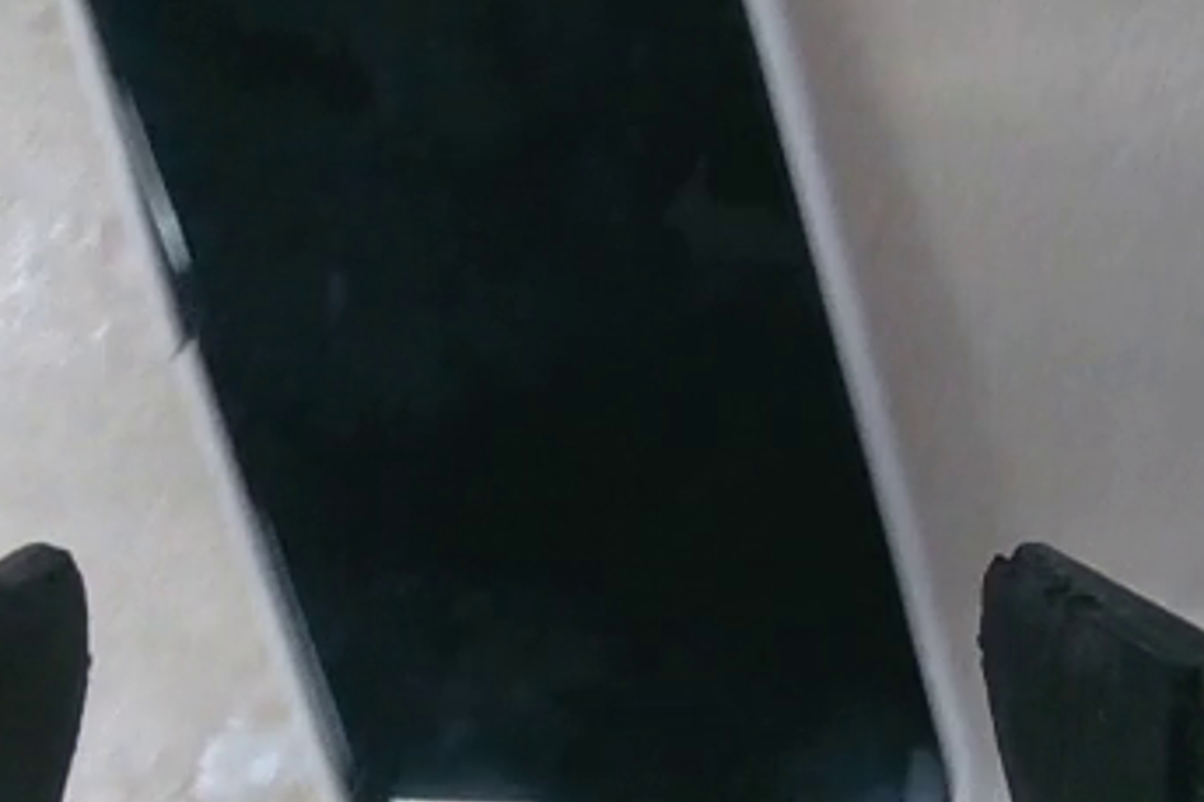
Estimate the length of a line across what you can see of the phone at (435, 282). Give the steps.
Actual span ≈ 7.7 cm
Edge pixels: (175, 355), (823, 176)
Span in the image = √((823 − 175)² + (355 − 176)²) = 672 px
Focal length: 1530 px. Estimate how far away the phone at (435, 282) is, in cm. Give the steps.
Depth = focal length × actual span ÷ span in the image = 1530 × 7.7 ÷ 672 = 17.5 cm
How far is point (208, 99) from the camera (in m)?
0.172
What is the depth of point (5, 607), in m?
0.126
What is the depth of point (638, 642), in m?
0.178
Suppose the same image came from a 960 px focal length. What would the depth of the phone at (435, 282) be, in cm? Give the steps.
Depth = focal length × actual span ÷ span in the image = 960 × 7.7 ÷ 672 = 11.0 cm
